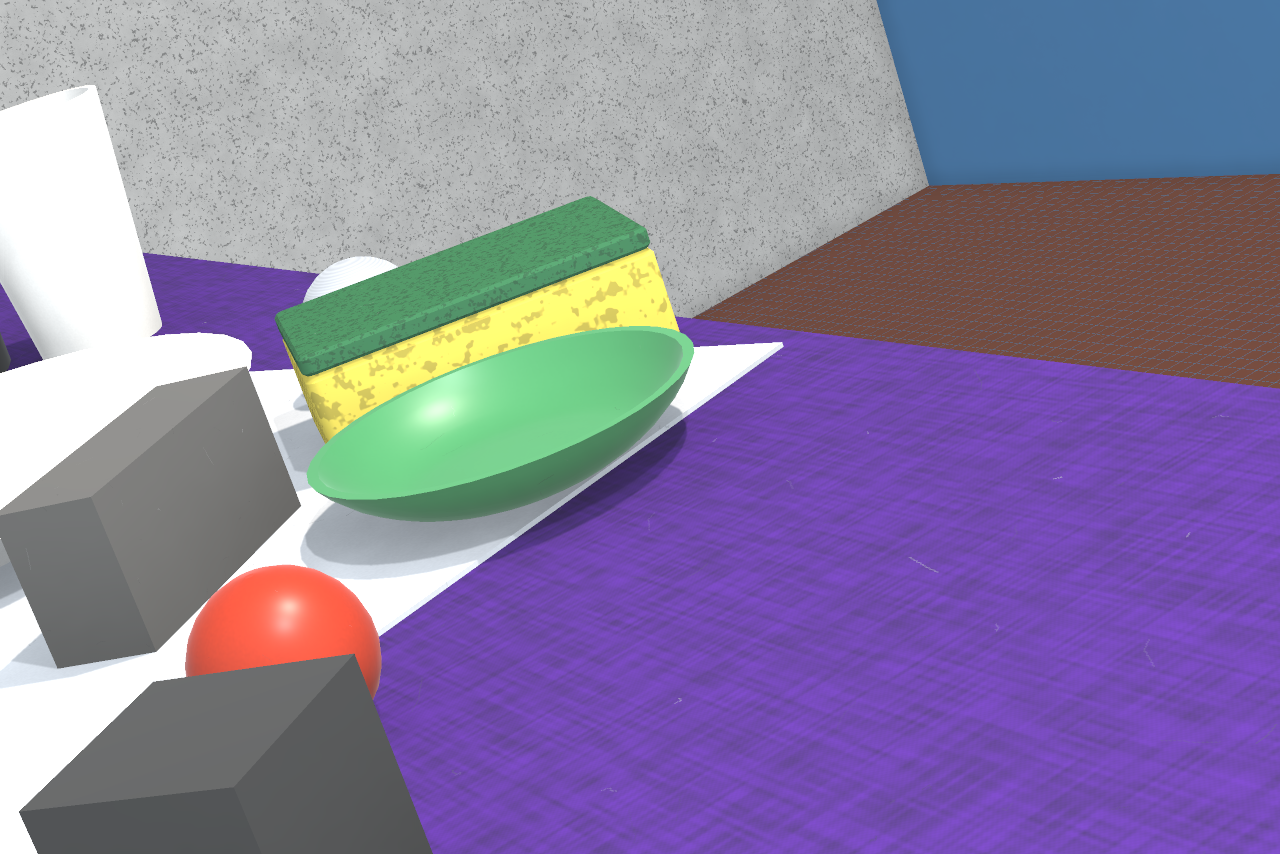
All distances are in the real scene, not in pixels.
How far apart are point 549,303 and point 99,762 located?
0.917 feet

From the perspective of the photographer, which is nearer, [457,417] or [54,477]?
[54,477]

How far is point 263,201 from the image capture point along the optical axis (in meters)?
3.648

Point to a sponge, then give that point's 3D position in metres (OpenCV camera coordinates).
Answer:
(472, 307), at (-0.047, -0.033, 0.636)

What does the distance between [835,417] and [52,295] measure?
0.423m

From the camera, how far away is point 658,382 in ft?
1.955

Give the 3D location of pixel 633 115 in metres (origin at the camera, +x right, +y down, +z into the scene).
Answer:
(-0.012, -0.558, 4.092)

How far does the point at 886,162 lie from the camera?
448.0cm

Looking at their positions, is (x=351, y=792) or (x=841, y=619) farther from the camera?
(x=841, y=619)

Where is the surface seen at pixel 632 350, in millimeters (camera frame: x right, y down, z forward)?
(-2, -21, 614)

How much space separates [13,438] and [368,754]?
0.428m

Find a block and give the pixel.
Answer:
(148,518)

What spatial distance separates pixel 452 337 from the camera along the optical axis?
25.06 inches

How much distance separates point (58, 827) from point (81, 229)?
0.534 metres

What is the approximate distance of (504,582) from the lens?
1.735 feet

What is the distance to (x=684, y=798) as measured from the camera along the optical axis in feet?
1.320

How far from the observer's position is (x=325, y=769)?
1.252 ft

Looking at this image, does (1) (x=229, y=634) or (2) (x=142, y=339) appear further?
(2) (x=142, y=339)

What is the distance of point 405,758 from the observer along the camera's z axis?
455mm
